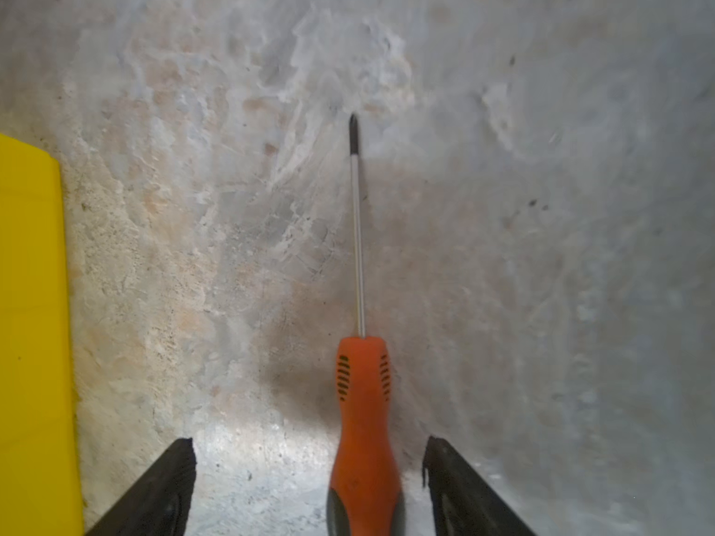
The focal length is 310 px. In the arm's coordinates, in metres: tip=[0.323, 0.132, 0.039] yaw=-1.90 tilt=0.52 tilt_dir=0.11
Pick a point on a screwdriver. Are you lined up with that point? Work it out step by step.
Screwdriver: at (366, 506)
Where the gripper would land: (325, 410)
Gap right in the image: about 0.017 m
Gap up in the image: about -0.018 m
Image right, in the arm's axes = (cos(yaw), sin(yaw)) = (cos(-1.90), sin(-1.90)) = (-0.323, -0.946)
Image up, in the arm's axes = (-sin(yaw), cos(yaw)) = (0.946, -0.323)
Move = gap right * image right + gap up * image up = 0.017 * (-0.323, -0.946) + (-0.018) * (0.946, -0.323) = (-0.023, -0.010) m
Goal = tip + move = (0.323, 0.132) + (-0.023, -0.010) = (0.300, 0.122) m
Distance to move = sqrt((-0.023)^2 + (-0.010)^2) = 0.025 m
Lined up (within 0.02 m)? 0.025 >= 0.02, so no
